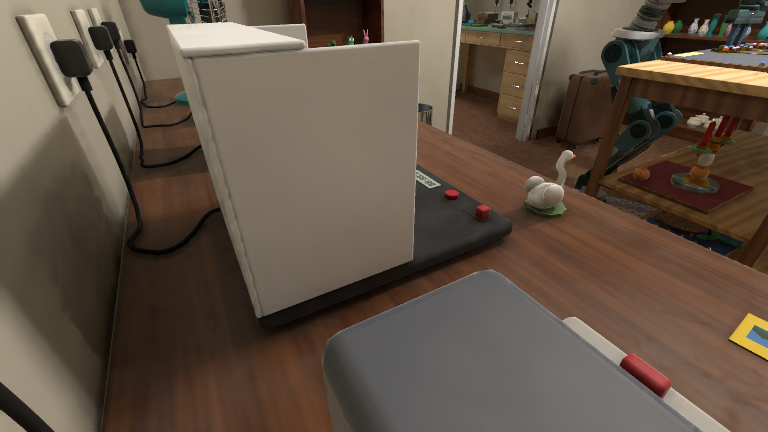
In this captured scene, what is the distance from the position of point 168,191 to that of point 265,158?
0.406m

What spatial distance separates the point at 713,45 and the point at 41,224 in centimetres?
403.5

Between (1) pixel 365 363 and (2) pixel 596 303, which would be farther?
(2) pixel 596 303

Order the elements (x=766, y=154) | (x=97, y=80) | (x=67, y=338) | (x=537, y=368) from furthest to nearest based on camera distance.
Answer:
(x=766, y=154), (x=97, y=80), (x=67, y=338), (x=537, y=368)

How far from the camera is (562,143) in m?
2.885

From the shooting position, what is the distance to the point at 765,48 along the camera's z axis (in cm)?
141.0

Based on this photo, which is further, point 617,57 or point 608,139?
point 617,57

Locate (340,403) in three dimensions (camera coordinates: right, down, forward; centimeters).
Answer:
(-1.6, 6.8, 12.8)

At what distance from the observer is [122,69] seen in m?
0.920

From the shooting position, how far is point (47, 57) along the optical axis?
13.87 inches

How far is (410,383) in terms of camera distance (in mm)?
124

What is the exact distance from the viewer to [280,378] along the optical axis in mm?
276

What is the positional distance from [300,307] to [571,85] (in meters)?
2.938

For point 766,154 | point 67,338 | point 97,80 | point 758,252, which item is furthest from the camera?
point 766,154

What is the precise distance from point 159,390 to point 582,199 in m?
0.538

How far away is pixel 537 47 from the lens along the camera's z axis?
258.8 centimetres

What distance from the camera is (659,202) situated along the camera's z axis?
48.58 inches

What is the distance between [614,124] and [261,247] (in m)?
1.422

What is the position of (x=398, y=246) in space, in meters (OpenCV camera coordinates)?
(0.014, 0.029, 0.337)

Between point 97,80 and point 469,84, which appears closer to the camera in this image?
point 97,80

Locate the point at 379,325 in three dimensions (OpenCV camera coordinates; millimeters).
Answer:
(-2, 45, 146)

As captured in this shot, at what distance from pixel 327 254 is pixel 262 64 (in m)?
0.153

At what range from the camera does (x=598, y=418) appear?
113 millimetres
